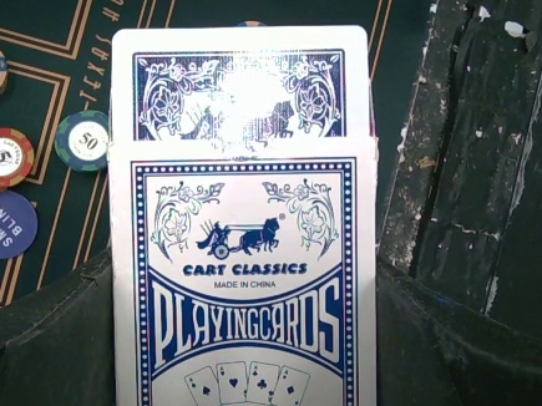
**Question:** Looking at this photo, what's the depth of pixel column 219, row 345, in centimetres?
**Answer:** ~11.6 cm

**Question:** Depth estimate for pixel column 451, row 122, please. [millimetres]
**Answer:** ~393 mm

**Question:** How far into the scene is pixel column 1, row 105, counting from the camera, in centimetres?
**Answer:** ~33.1 cm

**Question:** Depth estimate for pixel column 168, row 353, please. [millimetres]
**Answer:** ~72 mm

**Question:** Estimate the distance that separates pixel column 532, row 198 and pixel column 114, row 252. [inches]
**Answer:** ~14.9 in

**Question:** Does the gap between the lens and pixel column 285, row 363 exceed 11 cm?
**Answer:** no

